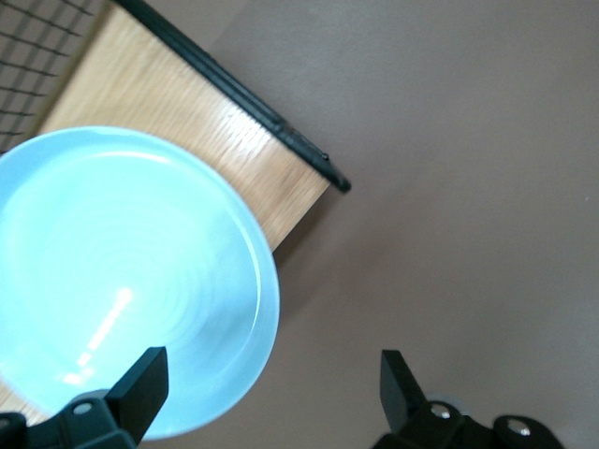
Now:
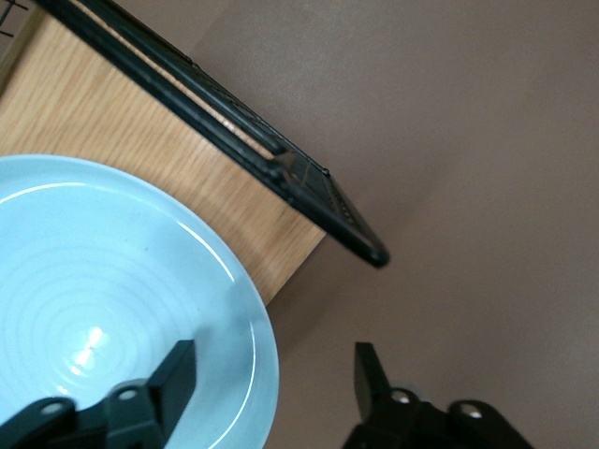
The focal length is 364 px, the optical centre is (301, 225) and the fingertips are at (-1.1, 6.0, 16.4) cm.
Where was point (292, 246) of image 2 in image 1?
[292, 206]
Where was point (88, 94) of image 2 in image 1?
[135, 81]
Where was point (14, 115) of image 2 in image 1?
[77, 98]
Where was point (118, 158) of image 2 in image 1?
[157, 132]
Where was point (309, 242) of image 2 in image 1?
[306, 203]
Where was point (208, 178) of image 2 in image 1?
[227, 149]
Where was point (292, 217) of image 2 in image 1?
[293, 182]
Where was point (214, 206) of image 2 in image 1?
[232, 171]
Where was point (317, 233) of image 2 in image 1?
[313, 195]
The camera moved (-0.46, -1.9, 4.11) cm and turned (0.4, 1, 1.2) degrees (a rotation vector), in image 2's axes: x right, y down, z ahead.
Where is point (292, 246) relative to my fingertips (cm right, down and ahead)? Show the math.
In image 1: (292, 206)
Lens distortion: small
With the camera's turn undone = (292, 206) rotated by (-0.4, -1, -1.2) degrees = (285, 209)
Shift in y = 209 - 246 = -37 px
Pixels from centre = 209 - 225 = -16 px
Depth = (focal length · move down - pixels from centre · move ahead) / shift = (364 · (-1.9) - (-16) · 4.11) / (-37) = (-691.6 - (-65.76)) / (-37) = -625.84 / (-37) = 16.9 cm
Right of the camera = (x - centre x) · depth / focal length = (292 - 301) · 16.9 / 364 = -0.4 cm
Down from the camera = (y - centre y) · depth / focal length = (246 - 225) · 16.9 / 364 = 1.0 cm
Offset = (right, down, depth) - fingertips = (-0.4, 1.0, 16.9) - (-1.1, 6.0, 16.4) = (0.7, -5.0, 0.5) cm
Would the fingertips close on that exact spot? no
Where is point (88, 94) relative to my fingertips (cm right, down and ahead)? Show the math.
In image 1: (135, 81)
Lens distortion: small
With the camera's turn undone = (135, 81) rotated by (-0.4, -1, -1.2) degrees = (125, 86)
Shift in x = 125 - 88 = 37 px
Pixels from centre = 125 - 301 = -176 px
Depth = (focal length · move right - pixels from centre · move ahead) / shift = (364 · (-0.46) - (-176) · 4.11) / 37 = (-167.44 - (-723.36)) / 37 = 555.92 / 37 = 15.0 cm
Right of the camera ≈ -8.9 cm
Down from the camera ≈ -5.5 cm
Offset = (right, down, depth) - fingertips = (-8.9, -5.5, 15.0) - (-1.1, 6.0, 16.4) = (-7.8, -11.5, -1.4) cm
Would the fingertips close on that exact spot? no
